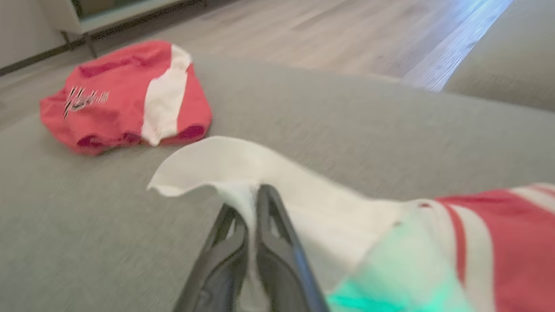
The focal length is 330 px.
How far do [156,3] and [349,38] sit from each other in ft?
3.736

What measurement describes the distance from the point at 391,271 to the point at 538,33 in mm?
524

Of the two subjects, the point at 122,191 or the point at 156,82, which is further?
the point at 156,82

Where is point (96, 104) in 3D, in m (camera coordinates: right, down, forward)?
(-0.181, -0.052, 0.321)

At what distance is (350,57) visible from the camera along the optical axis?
4.544ft

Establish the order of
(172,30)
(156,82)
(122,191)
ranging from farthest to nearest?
(172,30) > (156,82) > (122,191)

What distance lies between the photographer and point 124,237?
0.213 metres

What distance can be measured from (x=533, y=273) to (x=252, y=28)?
1.890 metres

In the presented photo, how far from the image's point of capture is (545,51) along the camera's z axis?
447 mm

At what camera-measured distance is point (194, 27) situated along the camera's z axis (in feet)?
6.541

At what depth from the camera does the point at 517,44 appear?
0.478 m

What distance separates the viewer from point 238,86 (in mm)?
386

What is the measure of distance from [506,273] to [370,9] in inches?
77.26

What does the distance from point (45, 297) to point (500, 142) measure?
0.328 m

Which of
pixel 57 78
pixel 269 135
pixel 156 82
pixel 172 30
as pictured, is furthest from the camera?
pixel 172 30

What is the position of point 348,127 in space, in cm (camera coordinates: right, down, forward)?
(5.9, -2.4, 28.8)

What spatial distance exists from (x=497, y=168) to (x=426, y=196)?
0.058 metres

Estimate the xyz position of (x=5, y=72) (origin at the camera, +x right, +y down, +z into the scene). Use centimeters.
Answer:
(-150.8, -46.8, 171.6)

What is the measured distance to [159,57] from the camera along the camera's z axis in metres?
0.434

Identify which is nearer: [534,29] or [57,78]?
[534,29]

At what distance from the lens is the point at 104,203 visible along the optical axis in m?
0.242

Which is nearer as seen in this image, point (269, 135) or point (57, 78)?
point (269, 135)

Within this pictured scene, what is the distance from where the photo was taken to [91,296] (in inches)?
7.23
